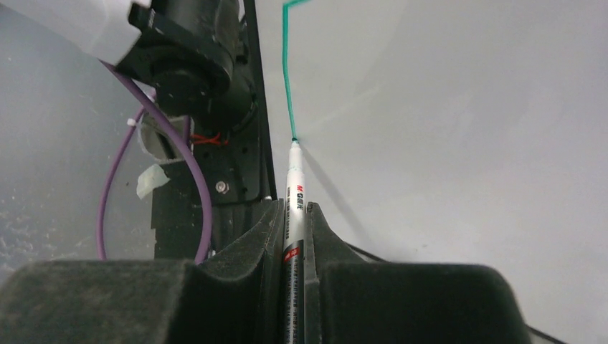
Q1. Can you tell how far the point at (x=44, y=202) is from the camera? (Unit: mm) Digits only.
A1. 337

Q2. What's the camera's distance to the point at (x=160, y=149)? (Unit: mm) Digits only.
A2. 322

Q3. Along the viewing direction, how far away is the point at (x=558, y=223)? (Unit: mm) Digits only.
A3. 141

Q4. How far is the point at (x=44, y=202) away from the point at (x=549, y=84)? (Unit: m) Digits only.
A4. 0.443

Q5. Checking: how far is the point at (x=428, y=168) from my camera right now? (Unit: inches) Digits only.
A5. 6.1

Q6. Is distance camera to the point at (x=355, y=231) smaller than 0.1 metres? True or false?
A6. False.

